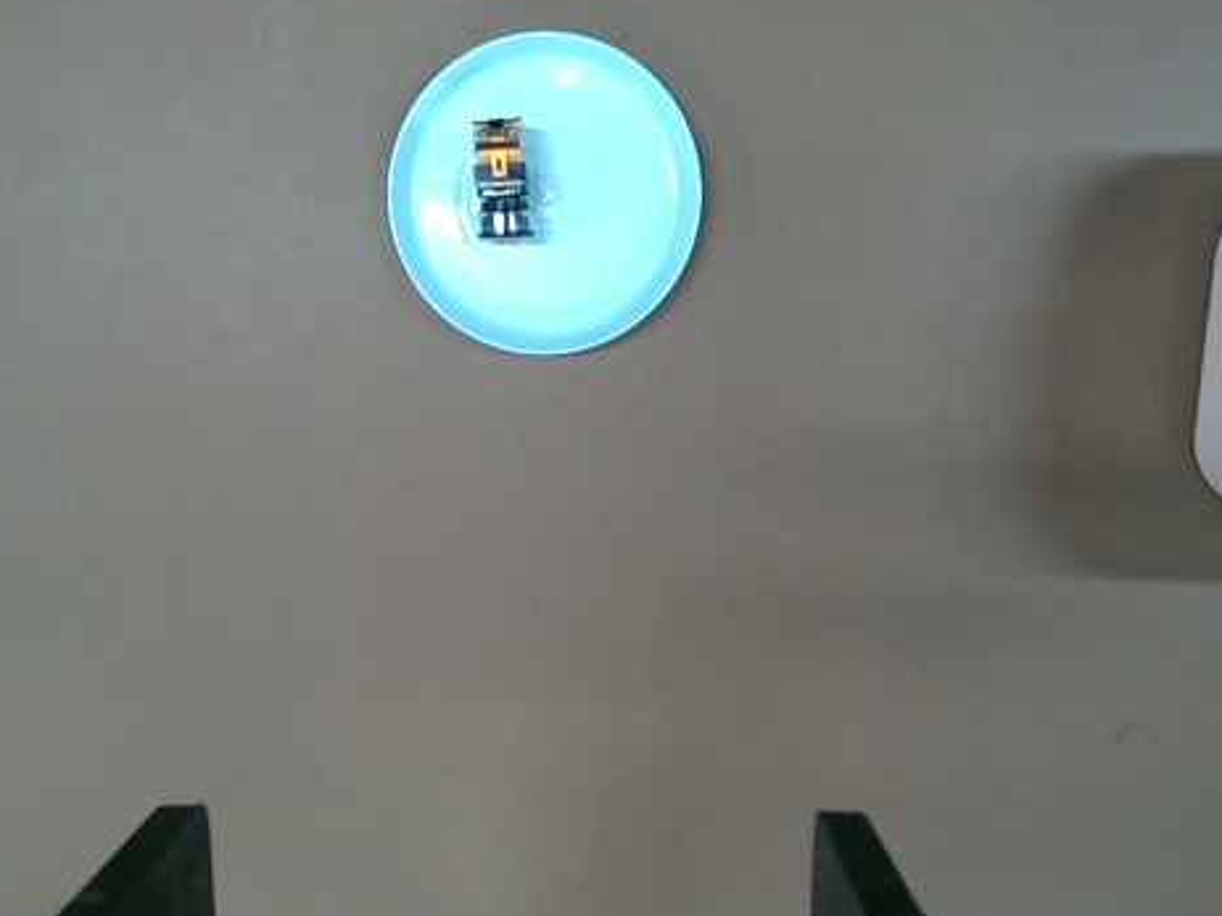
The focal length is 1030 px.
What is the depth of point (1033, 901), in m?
0.679
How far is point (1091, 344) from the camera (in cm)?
61.7
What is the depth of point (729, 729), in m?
0.669
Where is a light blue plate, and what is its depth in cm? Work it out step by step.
Position in the image: (611, 151)
Endpoints: (545, 32), (545, 352)
Apparent size = 352 - 32 = 320 px
Real size ≈ 18.4 cm
Distance from the camera = focal length * real size / apparent size = 1030 * 18.4 / 320 = 59.2 cm
